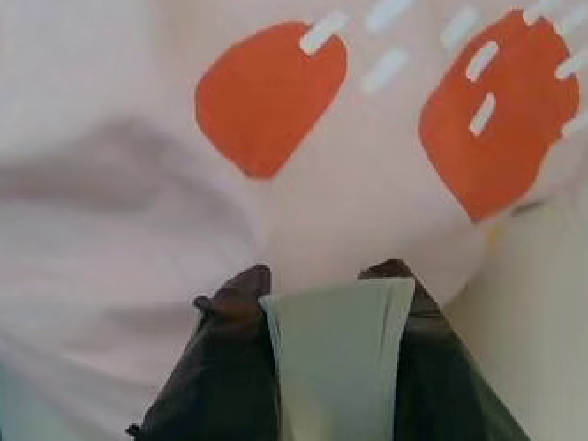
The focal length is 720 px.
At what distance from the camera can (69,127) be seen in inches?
7.13

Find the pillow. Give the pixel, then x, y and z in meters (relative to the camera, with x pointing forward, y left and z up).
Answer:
(209,6), at (0.190, 0.023, 0.058)

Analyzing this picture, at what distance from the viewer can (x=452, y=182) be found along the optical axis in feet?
0.77

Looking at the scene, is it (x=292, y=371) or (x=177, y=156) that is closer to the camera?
(x=292, y=371)

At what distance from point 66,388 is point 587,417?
0.555 ft

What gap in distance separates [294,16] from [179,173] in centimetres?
5.4

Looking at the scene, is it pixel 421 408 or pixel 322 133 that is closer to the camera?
pixel 421 408

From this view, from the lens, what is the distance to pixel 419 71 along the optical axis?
215 mm

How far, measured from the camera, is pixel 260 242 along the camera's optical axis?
207mm

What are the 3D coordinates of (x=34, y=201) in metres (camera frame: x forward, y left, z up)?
(0.189, 0.070, 0.005)

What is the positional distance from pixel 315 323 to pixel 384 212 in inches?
5.67

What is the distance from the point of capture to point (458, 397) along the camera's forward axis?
0.245ft

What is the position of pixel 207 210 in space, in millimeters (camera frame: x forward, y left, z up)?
(199, 24, 3)

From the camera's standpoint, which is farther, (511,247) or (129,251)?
(511,247)

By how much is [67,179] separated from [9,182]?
0.01 metres

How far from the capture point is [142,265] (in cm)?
20.1

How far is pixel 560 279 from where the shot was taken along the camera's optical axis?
10.63 inches

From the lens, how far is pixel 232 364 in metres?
0.08
